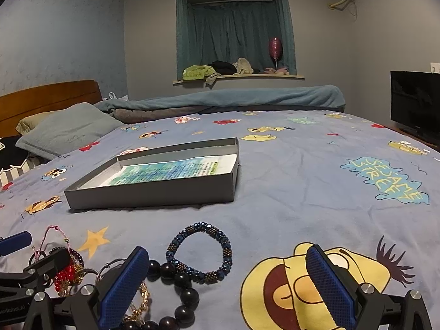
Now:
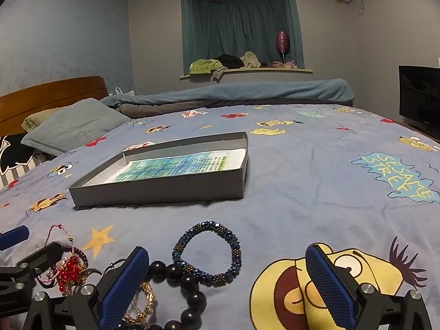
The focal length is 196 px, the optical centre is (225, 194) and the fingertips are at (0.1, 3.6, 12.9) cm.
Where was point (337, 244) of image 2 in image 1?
[322, 243]
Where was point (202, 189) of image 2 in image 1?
[194, 192]
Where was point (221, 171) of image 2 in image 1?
[213, 175]
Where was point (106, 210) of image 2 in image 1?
[101, 212]
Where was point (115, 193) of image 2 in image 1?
[110, 196]
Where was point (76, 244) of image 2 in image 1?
[72, 245]
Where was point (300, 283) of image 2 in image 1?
[289, 279]
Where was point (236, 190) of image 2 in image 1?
[227, 193]
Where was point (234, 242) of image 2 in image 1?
[225, 242]
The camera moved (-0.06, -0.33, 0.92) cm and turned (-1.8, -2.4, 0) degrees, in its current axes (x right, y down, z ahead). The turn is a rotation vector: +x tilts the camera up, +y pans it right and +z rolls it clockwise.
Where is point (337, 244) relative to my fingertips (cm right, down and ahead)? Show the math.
Same point in image 1: (322, 243)
Lens distortion: too large to triangulate
Depth ~ 14.1 cm
Right of the camera ~ 9.4 cm
Down from the camera ~ 4.2 cm
Offset = (right, down, depth) - fingertips = (9.4, 4.2, 14.1) - (0.1, 3.6, 12.9) = (9.3, 0.6, 1.2) cm
Between the fingers? no
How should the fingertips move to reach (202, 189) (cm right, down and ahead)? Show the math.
Same point in image 1: (194, 192)
Lens distortion: small
Without the rotation = (194, 192) rotated by (1.8, 2.4, 0) degrees = (202, 186)
Shift in y = 186 - 189 = -3 px, too small to triangulate
Depth ~ 21.6 cm
Right of the camera = (x - centre x) * depth / focal length = (202 - 225) * 21.6 / 196 = -2.5 cm
Down from the camera = (y - centre y) * depth / focal length = (189 - 194) * 21.6 / 196 = -0.6 cm
Offset = (right, down, depth) - fingertips = (-2.5, -0.6, 21.6) - (0.1, 3.6, 12.9) = (-2.6, -4.2, 8.7) cm
Between the fingers? no
